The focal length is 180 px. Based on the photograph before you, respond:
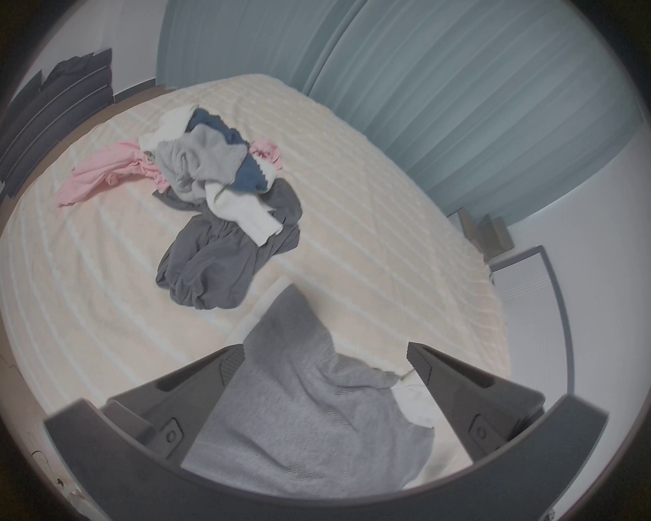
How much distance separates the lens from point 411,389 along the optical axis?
32.0 centimetres

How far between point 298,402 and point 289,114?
0.88m

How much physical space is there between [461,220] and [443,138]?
658 millimetres

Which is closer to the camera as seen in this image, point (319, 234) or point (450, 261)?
point (319, 234)

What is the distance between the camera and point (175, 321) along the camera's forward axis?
0.682 ft

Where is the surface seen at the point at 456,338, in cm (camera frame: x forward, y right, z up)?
(49.0, 45.8, -26.8)

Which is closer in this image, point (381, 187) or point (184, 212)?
point (184, 212)

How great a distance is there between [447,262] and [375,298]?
48.7 cm

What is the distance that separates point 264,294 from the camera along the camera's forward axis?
11.04 inches

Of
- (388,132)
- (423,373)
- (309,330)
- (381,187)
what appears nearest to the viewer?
(423,373)

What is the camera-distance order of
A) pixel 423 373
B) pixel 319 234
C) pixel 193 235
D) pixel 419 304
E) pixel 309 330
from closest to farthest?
1. pixel 423 373
2. pixel 193 235
3. pixel 309 330
4. pixel 319 234
5. pixel 419 304

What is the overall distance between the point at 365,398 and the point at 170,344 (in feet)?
1.12

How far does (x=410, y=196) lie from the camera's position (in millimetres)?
738

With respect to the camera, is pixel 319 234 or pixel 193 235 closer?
pixel 193 235

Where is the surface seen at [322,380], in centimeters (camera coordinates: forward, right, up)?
(25.4, -0.3, -19.4)

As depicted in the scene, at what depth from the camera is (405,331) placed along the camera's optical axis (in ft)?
1.32

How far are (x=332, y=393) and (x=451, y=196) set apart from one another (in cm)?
140.7

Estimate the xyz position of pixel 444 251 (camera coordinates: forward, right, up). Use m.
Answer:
(0.686, 0.528, 0.041)

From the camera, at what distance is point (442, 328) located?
48.0 centimetres

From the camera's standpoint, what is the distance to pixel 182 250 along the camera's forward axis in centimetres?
20.5

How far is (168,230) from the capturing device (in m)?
0.25

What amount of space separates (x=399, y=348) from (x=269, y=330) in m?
0.31

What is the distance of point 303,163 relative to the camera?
1.562 ft
